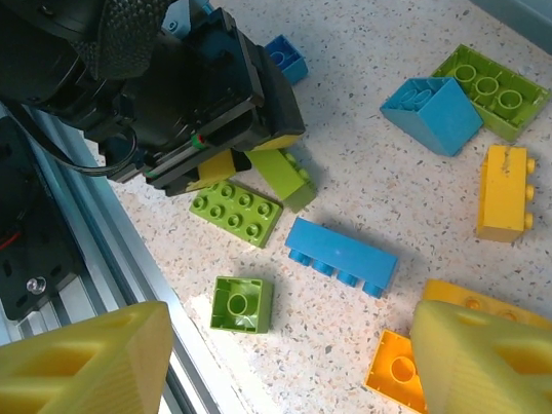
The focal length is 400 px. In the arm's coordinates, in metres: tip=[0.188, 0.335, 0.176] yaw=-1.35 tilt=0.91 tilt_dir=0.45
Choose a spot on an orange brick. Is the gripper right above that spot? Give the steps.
Orange brick: at (396, 370)
Going straight down, the gripper lands at: (367, 339)
Error right in the image ≈ 0.016 m
Error up in the image ≈ -0.016 m
Image right, in the arm's axes = (cos(yaw), sin(yaw)) = (cos(-1.35), sin(-1.35)) = (0.219, -0.976)
Image up, in the arm's axes = (-sin(yaw), cos(yaw)) = (0.976, 0.219)
Move = error right · image right + error up · image up = 0.016 · (0.219, -0.976) + (-0.016) · (0.976, 0.219) = (-0.012, -0.019) m
Goal = tip + move = (0.188, 0.335) + (-0.012, -0.019) = (0.176, 0.316) m
Distance to move = √((-0.012)² + (-0.019)²) = 0.022 m
Lined up (within 0.02 m)? 0.022 ≥ 0.02, so no
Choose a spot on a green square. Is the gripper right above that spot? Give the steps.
Green square: at (240, 303)
Going straight down, the gripper lands at: (367, 339)
Error right in the image ≈ -0.075 m
Error up in the image ≈ 0.022 m
Image right, in the arm's axes = (cos(yaw), sin(yaw)) = (cos(-1.35), sin(-1.35)) = (0.219, -0.976)
Image up, in the arm's axes = (-sin(yaw), cos(yaw)) = (0.976, 0.219)
Move = error right · image right + error up · image up = -0.075 · (0.219, -0.976) + 0.022 · (0.976, 0.219) = (0.005, 0.078) m
Goal = tip + move = (0.188, 0.335) + (0.005, 0.078) = (0.193, 0.413) m
Distance to move = √(0.005² + 0.078²) = 0.078 m
Lined up (within 0.02 m)? 0.078 ≥ 0.02, so no
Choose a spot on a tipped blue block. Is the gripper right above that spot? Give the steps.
Tipped blue block: at (432, 114)
Going straight down, the gripper lands at: (367, 339)
Error right in the image ≈ 0.053 m
Error up in the image ≈ 0.122 m
Image right, in the arm's axes = (cos(yaw), sin(yaw)) = (cos(-1.35), sin(-1.35)) = (0.219, -0.976)
Image up, in the arm's axes = (-sin(yaw), cos(yaw)) = (0.976, 0.219)
Move = error right · image right + error up · image up = 0.053 · (0.219, -0.976) + 0.122 · (0.976, 0.219) = (0.131, -0.025) m
Goal = tip + move = (0.188, 0.335) + (0.131, -0.025) = (0.319, 0.310) m
Distance to move = √(0.131² + (-0.025)²) = 0.133 m
Lined up (within 0.02 m)? 0.133 ≥ 0.02, so no
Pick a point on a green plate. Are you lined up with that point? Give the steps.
Green plate: at (232, 212)
Going straight down, the gripper lands at: (367, 339)
Error right in the image ≈ -0.086 m
Error up in the image ≈ 0.084 m
Image right, in the arm's axes = (cos(yaw), sin(yaw)) = (cos(-1.35), sin(-1.35)) = (0.219, -0.976)
Image up, in the arm's axes = (-sin(yaw), cos(yaw)) = (0.976, 0.219)
Move = error right · image right + error up · image up = -0.086 · (0.219, -0.976) + 0.084 · (0.976, 0.219) = (0.063, 0.102) m
Goal = tip + move = (0.188, 0.335) + (0.063, 0.102) = (0.251, 0.437) m
Distance to move = √(0.063² + 0.102²) = 0.120 m
Lined up (within 0.02 m)? 0.120 ≥ 0.02, so no
